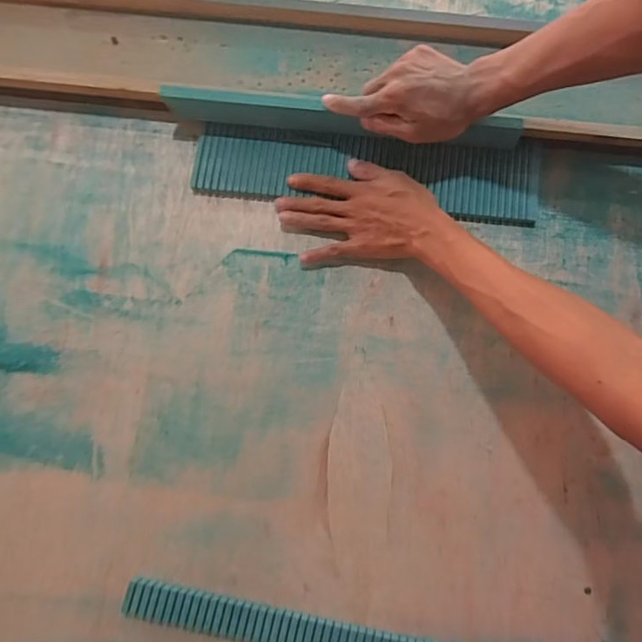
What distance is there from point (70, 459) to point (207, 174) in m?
0.337

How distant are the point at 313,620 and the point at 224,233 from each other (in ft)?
1.359

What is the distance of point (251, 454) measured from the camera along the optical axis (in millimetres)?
558

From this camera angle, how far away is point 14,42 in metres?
0.664

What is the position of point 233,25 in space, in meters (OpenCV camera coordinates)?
(-0.100, -0.365, 0.613)

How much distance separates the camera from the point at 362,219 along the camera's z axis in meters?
0.534

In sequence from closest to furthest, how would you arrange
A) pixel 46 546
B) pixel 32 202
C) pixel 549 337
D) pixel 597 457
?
pixel 549 337, pixel 597 457, pixel 46 546, pixel 32 202

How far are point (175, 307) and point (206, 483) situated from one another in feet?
0.635

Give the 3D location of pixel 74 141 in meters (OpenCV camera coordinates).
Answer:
(-0.282, -0.218, 0.645)

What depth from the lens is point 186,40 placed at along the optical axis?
0.622 meters

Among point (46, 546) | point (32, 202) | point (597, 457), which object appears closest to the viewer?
point (597, 457)

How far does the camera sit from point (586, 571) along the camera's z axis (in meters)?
0.478

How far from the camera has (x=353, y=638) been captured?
498mm

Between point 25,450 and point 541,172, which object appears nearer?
point 541,172

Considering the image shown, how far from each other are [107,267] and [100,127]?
0.580 feet

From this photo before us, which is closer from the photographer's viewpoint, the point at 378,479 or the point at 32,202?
the point at 378,479

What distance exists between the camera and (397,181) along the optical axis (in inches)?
20.38

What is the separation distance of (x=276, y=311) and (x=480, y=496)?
298 millimetres

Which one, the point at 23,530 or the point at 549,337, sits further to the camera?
the point at 23,530

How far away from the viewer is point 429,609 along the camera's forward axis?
500 mm

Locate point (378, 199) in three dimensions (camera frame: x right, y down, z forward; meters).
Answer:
(0.066, -0.133, 0.523)

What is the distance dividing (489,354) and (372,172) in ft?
0.795

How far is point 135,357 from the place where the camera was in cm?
59.5
